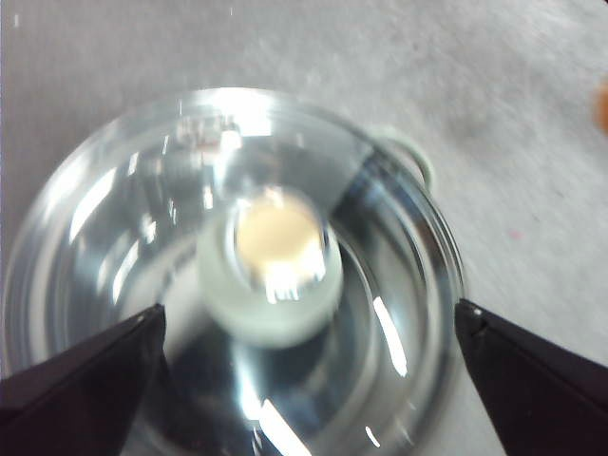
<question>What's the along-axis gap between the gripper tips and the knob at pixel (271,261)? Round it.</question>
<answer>roughly 5 cm</answer>
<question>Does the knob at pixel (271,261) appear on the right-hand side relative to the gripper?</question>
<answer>no</answer>
